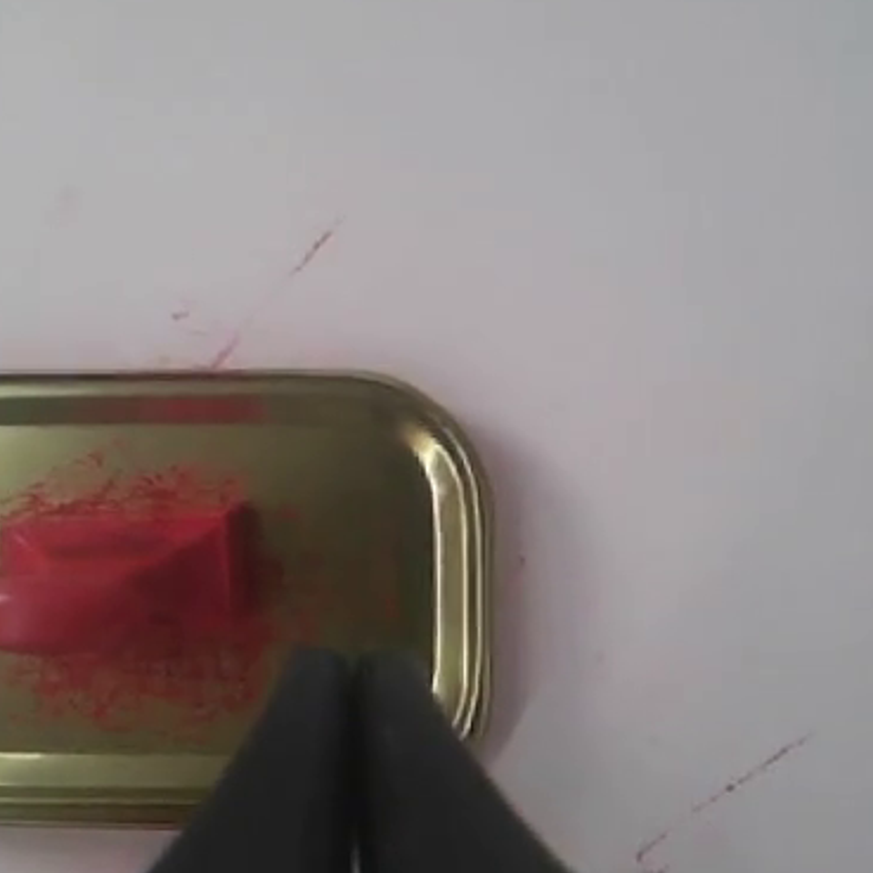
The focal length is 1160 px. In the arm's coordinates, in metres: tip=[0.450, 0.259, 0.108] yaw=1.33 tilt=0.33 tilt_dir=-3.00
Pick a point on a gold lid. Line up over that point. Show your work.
Gold lid: at (382, 474)
Where the gripper would land: (394, 624)
Offset right in the picture ≈ -0.003 m
Offset up in the picture ≈ 0.028 m
Picture right, in the arm's axes = (cos(yaw), sin(yaw)) = (cos(1.33), sin(1.33)) = (0.238, 0.971)
Picture up, in the arm's axes = (-sin(yaw), cos(yaw)) = (-0.971, 0.238)
Move = offset right × picture right + offset up × picture up = -0.003 × (0.238, 0.971) + 0.028 × (-0.971, 0.238) = (-0.028, 0.004) m
Goal = tip + move = (0.450, 0.259) + (-0.028, 0.004) = (0.422, 0.263) m
Distance to move = √((-0.028)² + 0.004²) = 0.028 m
Lined up to begin with (within 0.02 m)? 0.028 ≥ 0.02, so no
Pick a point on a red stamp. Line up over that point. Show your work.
Red stamp: at (110, 576)
Where the gripper would land: (394, 624)
Offset right in the picture ≈ -0.053 m
Offset up in the picture ≈ 0.007 m
Picture right, in the arm's axes = (cos(yaw), sin(yaw)) = (cos(1.33), sin(1.33)) = (0.238, 0.971)
Picture up, in the arm's axes = (-sin(yaw), cos(yaw)) = (-0.971, 0.238)
Move = offset right × picture right + offset up × picture up = -0.053 × (0.238, 0.971) + 0.007 × (-0.971, 0.238) = (-0.019, -0.050) m
Goal = tip + move = (0.450, 0.259) + (-0.019, -0.050) = (0.431, 0.209) m
Distance to move = √((-0.019)² + (-0.050)²) = 0.053 m
Lined up to begin with (within 0.02 m)? 0.053 ≥ 0.02, so no
